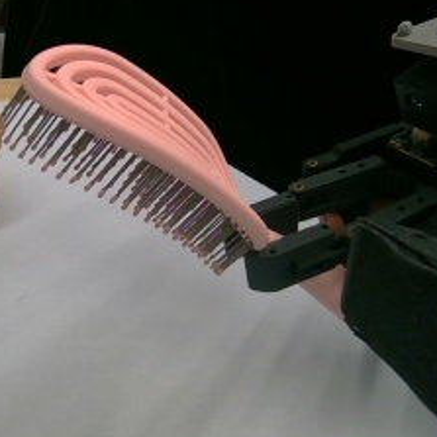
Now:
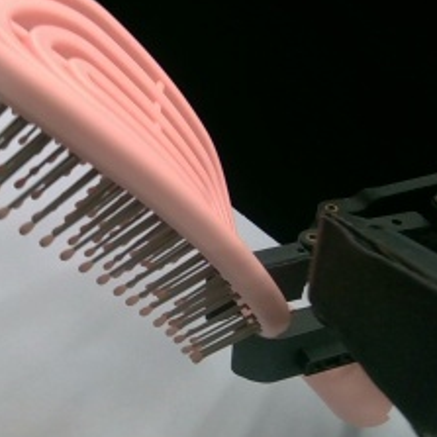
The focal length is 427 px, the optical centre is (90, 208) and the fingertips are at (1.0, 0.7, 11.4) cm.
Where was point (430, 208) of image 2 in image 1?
[385, 150]
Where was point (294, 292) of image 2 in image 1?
[290, 228]
